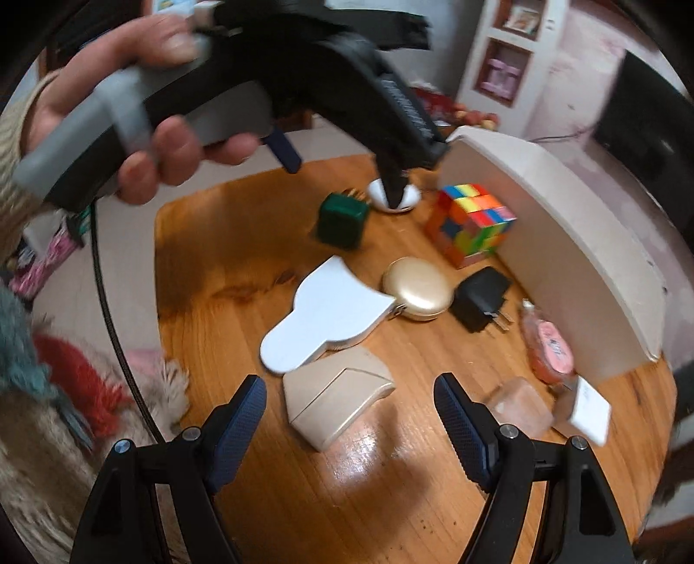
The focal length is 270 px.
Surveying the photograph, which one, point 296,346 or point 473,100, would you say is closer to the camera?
point 296,346

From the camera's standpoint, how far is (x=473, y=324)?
187 mm

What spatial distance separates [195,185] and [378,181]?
155.8 cm

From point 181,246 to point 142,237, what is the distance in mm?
1320

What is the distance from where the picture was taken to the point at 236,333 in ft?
0.552

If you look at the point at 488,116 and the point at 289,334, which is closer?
the point at 289,334

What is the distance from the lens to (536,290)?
207 millimetres

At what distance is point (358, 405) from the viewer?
0.428 feet

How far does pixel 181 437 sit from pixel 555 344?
0.253 meters

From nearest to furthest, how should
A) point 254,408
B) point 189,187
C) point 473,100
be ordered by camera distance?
point 254,408 → point 473,100 → point 189,187

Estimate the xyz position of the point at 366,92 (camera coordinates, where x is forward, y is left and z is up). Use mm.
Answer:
(88, -7, 92)

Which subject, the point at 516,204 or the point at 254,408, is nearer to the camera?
the point at 254,408

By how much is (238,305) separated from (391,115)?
154 millimetres

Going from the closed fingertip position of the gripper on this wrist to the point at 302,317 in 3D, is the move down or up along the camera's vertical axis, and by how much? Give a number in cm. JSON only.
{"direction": "up", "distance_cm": 2.9}

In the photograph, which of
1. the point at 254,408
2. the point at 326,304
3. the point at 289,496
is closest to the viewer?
the point at 254,408

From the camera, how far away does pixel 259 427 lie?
13.9 centimetres

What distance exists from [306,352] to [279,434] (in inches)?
2.03

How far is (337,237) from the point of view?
212 mm

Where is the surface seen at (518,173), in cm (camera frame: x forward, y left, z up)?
(34.4, -28.1, 22.3)

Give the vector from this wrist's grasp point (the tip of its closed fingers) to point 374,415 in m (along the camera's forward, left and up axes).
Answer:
(0.023, -0.013, -0.029)

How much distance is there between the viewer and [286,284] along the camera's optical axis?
19.4 centimetres

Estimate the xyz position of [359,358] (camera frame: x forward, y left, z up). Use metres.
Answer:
(0.145, -0.005, -0.028)

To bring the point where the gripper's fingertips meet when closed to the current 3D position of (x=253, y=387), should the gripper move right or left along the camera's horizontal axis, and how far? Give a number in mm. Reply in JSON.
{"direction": "left", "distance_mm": 40}

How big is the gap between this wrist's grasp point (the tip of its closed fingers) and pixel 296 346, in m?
0.042

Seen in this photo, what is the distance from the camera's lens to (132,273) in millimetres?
942

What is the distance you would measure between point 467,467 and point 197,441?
8.7 centimetres

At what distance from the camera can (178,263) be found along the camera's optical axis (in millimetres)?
192
